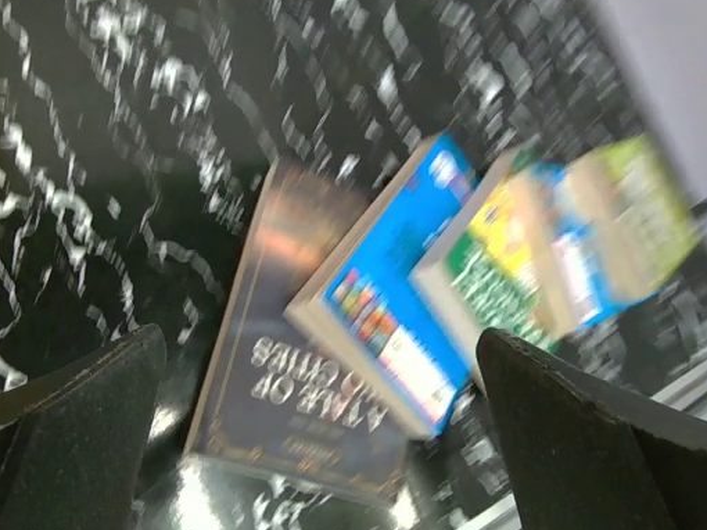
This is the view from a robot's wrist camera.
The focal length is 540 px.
### Depth to pixel [362, 289], please.
34 cm.

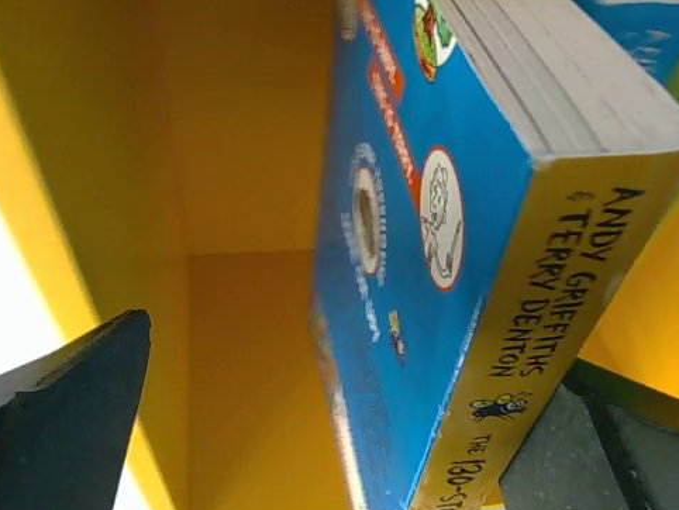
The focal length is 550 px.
### Depth to pixel [196, 148], please.
38 cm.

